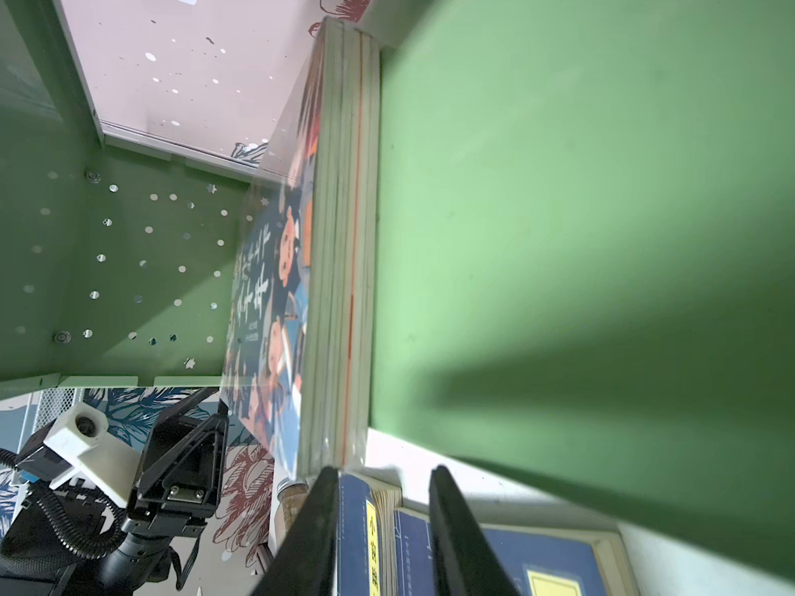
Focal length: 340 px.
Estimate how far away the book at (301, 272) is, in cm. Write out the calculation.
Physical size ≈ 15.9 cm
Opposite edges: (290, 476), (314, 47)
Size in the image = √((314 − 290)² + (476 − 47)²) = 430 px
Distance = focal length × physical size / size in the image = 340 × 15.9 / 430 = 12.6 cm
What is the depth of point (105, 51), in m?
0.493
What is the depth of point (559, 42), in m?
0.064
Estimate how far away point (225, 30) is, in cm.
45.6
